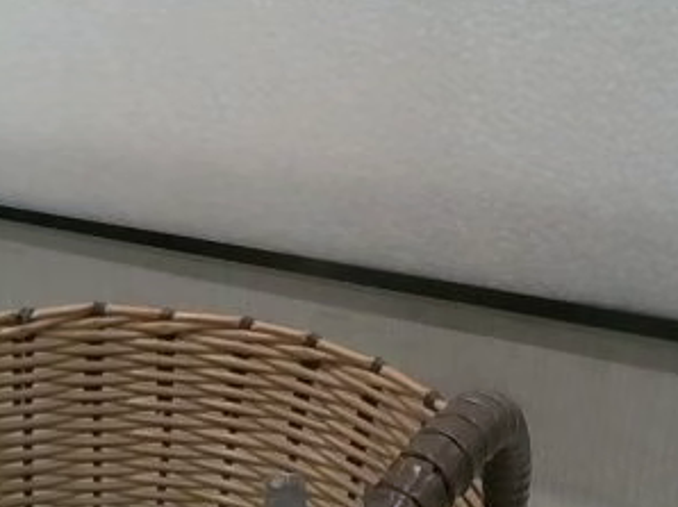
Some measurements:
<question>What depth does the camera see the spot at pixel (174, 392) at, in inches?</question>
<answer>17.4 inches</answer>
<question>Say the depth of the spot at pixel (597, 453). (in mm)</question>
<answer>505 millimetres</answer>
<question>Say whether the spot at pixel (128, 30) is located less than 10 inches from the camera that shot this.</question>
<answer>no</answer>
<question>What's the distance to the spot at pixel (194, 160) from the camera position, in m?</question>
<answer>0.573 metres</answer>
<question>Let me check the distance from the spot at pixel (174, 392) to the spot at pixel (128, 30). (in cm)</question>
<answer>25.7 centimetres</answer>
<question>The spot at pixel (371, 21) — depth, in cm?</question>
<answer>49.2 centimetres</answer>
